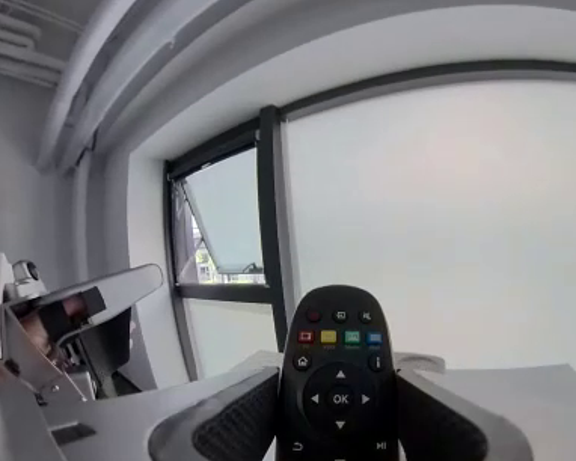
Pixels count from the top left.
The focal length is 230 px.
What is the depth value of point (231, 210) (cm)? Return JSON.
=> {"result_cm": 141.4}
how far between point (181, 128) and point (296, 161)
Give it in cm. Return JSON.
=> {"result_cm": 66.2}
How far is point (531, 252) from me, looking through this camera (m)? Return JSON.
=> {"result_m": 0.509}
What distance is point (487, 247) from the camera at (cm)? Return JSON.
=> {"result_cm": 60.4}
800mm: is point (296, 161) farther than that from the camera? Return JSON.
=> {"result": true}
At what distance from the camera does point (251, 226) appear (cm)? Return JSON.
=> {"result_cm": 133.7}
